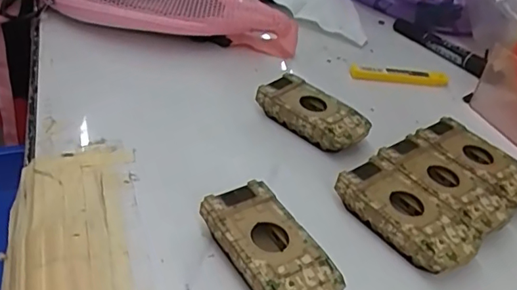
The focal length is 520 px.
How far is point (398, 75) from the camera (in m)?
0.55
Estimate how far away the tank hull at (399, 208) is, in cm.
37.5
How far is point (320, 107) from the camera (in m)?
0.45
